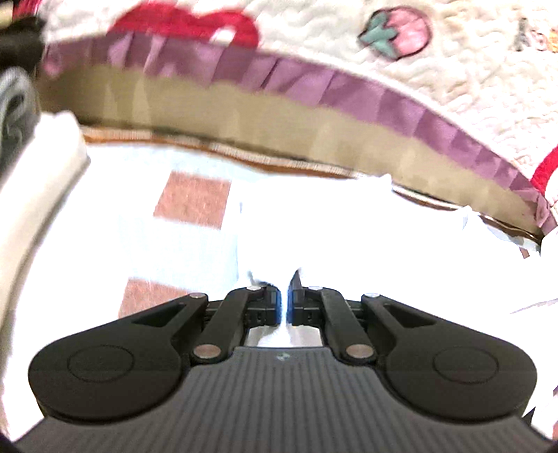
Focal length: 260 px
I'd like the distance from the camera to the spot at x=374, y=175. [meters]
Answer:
0.349 meters.
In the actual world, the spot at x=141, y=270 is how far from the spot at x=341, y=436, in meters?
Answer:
0.201 meters.
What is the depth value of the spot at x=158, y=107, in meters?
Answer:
0.281 meters.
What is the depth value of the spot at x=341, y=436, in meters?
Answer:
0.034 meters.
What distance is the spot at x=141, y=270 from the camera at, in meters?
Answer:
0.191 meters.
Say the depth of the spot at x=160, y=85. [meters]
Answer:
0.256 meters.
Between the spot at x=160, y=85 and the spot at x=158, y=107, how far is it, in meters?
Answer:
0.032 meters.
